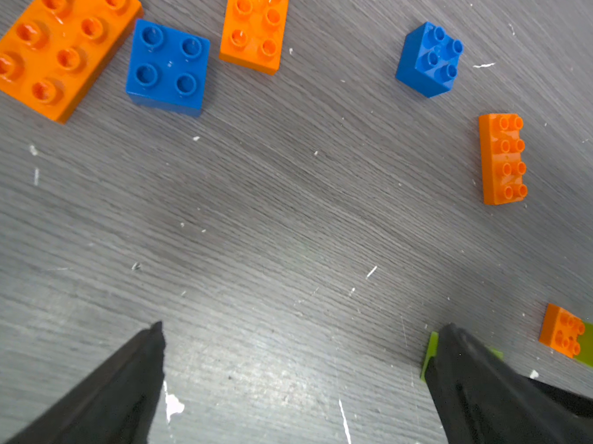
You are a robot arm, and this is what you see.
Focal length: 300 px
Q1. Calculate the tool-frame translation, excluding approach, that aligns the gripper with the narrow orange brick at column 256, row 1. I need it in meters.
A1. 0.020 meters to the left; 0.097 meters up

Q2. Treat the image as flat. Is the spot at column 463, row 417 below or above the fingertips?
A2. Below

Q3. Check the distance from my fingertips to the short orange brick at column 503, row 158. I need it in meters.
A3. Roughly 0.209 meters

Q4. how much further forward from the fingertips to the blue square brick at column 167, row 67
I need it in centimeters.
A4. Roughly 7.6 centimeters

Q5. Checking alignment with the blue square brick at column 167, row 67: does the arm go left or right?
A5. Left

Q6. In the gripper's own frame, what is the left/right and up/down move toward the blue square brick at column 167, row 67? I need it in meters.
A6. 0.057 meters to the left; 0.071 meters up

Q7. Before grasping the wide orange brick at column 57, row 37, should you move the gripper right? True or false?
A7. False

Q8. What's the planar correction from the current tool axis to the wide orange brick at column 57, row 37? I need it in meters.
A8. 0.101 meters to the left; 0.082 meters up

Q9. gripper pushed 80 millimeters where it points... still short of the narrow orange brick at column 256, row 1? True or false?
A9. True

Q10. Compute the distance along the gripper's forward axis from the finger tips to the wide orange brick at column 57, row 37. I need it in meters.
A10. Roughly 0.075 meters

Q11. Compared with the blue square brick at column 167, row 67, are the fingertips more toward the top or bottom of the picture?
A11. Bottom

